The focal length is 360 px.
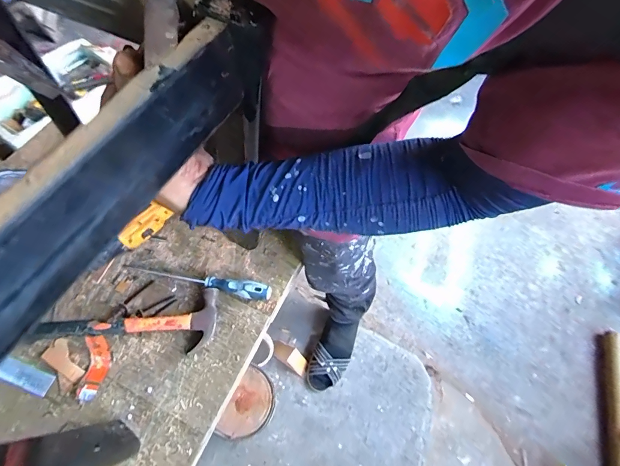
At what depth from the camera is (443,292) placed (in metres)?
1.32

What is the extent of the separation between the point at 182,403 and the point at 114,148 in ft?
1.45

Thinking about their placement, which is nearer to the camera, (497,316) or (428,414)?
(428,414)

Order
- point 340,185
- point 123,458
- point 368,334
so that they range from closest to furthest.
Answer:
point 340,185, point 123,458, point 368,334

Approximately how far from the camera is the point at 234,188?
0.31 meters

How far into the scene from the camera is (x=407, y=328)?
123.6 cm

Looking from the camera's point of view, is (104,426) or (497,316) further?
(497,316)

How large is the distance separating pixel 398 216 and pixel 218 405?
16.17 inches

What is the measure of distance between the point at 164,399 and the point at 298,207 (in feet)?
1.32

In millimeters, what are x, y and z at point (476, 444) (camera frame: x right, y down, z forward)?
(494, 627, 1063)

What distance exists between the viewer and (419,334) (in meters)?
1.23

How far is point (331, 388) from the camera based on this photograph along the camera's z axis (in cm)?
101.7

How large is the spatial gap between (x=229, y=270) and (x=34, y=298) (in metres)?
0.41

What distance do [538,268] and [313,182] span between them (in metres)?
1.47

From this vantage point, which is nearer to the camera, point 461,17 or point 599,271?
point 461,17

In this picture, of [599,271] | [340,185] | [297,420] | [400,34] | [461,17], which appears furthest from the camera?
[599,271]

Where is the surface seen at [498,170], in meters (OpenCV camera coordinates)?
(0.123, -0.040, 0.232)

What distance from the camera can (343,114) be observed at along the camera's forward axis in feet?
1.11

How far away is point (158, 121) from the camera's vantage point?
0.766 feet

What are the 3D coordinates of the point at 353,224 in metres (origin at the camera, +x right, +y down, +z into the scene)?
(0.039, -0.008, 0.313)

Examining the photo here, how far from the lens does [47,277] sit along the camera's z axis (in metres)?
0.21

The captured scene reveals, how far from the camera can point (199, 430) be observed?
1.672ft

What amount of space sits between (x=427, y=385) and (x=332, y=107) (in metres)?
1.00
